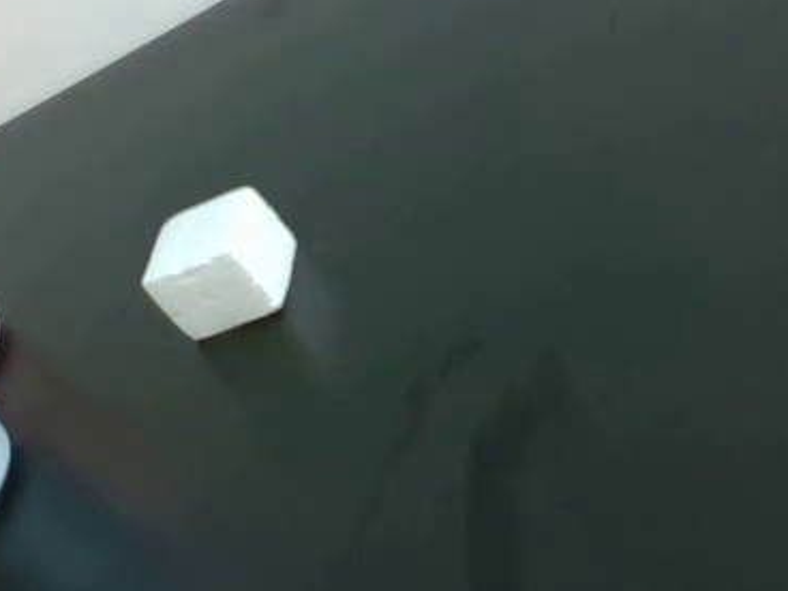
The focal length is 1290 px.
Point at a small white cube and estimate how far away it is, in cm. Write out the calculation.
Location: (219, 273)
Edges: (148, 293), (293, 235)
Apparent span = sqrt((293 - 148)^2 + (293 - 235)^2) = 156 px
True span ≈ 5.0 cm
Distance from the camera = focal length * true span / apparent span = 1290 * 5.0 / 156 = 41.3 cm
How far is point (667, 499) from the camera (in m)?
0.27
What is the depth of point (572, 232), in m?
0.35
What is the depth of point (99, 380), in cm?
42.2
